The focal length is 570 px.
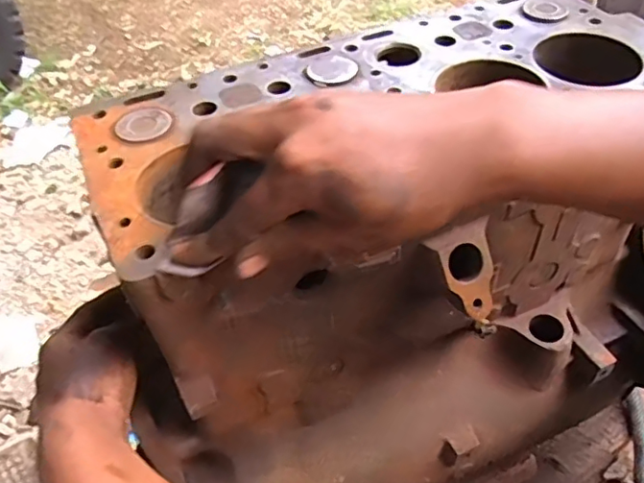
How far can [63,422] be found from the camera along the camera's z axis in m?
0.333

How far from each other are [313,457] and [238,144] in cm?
31.8

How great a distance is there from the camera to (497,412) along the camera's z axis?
20.85 inches

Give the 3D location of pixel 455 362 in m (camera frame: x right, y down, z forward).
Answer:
(0.127, 0.114, 0.522)

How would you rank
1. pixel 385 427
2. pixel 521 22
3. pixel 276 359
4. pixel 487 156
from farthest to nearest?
1. pixel 385 427
2. pixel 521 22
3. pixel 276 359
4. pixel 487 156

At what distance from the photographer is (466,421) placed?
1.712 feet

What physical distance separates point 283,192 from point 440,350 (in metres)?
0.303

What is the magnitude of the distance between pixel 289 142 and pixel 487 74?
242mm

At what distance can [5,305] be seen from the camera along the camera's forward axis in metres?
1.712

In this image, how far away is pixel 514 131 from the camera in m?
0.260

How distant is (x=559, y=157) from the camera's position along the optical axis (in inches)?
10.22

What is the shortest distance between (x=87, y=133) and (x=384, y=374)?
0.983ft

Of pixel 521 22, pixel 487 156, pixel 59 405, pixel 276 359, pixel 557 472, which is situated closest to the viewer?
pixel 487 156

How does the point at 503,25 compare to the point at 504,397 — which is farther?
the point at 504,397

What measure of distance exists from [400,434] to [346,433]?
5.3 cm

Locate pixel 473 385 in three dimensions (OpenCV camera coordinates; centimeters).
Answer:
(14.6, 13.8, 52.6)

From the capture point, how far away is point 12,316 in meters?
1.686

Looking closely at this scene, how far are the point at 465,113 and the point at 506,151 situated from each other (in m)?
0.026

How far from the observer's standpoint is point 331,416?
49.0 cm

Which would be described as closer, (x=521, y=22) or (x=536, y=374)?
(x=521, y=22)

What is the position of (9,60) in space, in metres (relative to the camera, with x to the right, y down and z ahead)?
(-1.311, -0.756, 2.503)

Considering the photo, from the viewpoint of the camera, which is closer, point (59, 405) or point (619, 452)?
point (59, 405)

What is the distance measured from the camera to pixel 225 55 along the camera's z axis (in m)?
2.653
